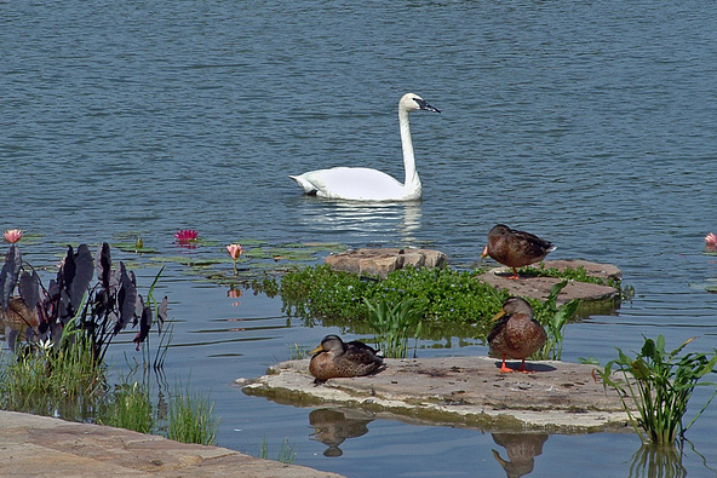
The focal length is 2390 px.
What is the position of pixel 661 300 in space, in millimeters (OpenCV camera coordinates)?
(2888, 588, 22760)

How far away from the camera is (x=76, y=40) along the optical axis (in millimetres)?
71415

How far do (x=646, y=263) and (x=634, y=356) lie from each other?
9075 millimetres

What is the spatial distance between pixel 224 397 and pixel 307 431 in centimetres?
155

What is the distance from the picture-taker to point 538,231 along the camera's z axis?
31633mm

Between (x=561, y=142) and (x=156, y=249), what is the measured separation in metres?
20.2

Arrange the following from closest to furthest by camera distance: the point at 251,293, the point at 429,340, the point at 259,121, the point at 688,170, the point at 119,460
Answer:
the point at 119,460, the point at 429,340, the point at 251,293, the point at 688,170, the point at 259,121

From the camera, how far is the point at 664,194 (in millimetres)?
37426

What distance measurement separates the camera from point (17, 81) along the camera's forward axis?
60371 mm

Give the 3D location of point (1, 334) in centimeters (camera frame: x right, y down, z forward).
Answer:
(-289, 78, 1940)

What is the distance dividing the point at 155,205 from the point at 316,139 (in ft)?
43.2

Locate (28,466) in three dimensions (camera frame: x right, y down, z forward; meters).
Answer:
(-1.51, 1.04, 10.96)

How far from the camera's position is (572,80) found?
59818 mm

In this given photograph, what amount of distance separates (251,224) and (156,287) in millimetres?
9562

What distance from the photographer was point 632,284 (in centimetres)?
2450

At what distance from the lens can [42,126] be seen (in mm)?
50872

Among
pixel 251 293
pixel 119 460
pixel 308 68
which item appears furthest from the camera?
pixel 308 68

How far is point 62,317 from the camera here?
15983mm

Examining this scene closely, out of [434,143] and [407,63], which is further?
[407,63]

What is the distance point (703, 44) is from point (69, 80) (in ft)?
60.5

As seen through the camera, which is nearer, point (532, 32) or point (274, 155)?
point (274, 155)

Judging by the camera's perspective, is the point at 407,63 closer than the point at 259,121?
No

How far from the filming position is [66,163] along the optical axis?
43620 mm
